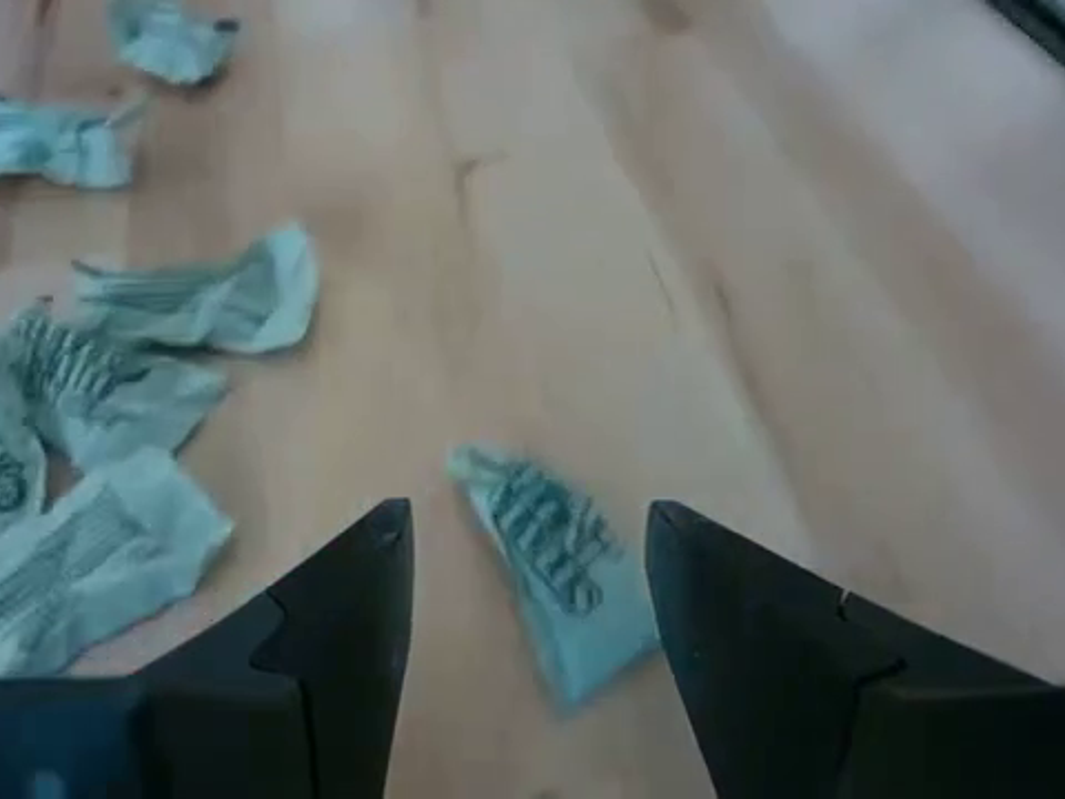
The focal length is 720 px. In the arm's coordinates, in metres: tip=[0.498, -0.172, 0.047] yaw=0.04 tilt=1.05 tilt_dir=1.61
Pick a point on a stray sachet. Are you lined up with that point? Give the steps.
Stray sachet: pixel (582, 591)
Spot straight below the gripper: (529, 578)
Error right in the picture ~ 0.009 m
Error up in the picture ~ -0.002 m
Picture right, in the arm's axes = (cos(yaw), sin(yaw)) = (cos(0.04), sin(0.04)) = (0.999, 0.040)
Picture up, in the arm's axes = (-sin(yaw), cos(yaw)) = (-0.040, 0.999)
Move = error right * picture right + error up * picture up = 0.009 * (0.999, 0.040) + (-0.002) * (-0.040, 0.999) = (0.009, -0.002) m
New position = tip + move = (0.498, -0.172) + (0.009, -0.002) = (0.507, -0.174) m
Distance to move = sqrt(0.009**2 + (-0.002)**2) = 0.009 m
Lined up (within 0.02 m)? 0.009 < 0.02, so yes
